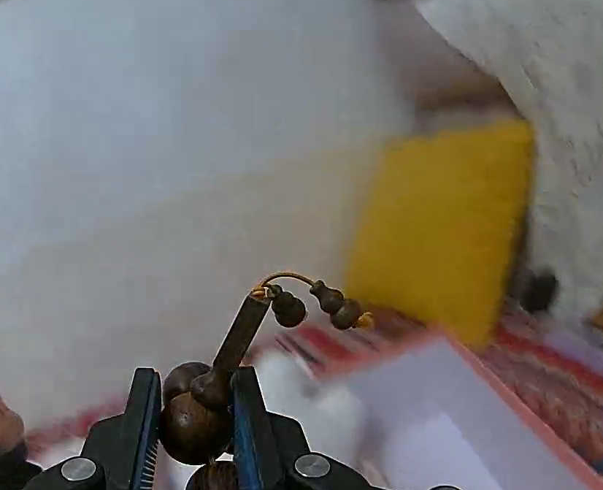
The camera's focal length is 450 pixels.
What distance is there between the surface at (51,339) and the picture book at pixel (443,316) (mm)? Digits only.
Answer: picture book not found
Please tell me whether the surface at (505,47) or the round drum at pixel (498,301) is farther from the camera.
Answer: no round drum visible
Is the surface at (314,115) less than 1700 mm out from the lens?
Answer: yes
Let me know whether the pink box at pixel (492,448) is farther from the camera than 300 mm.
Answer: yes
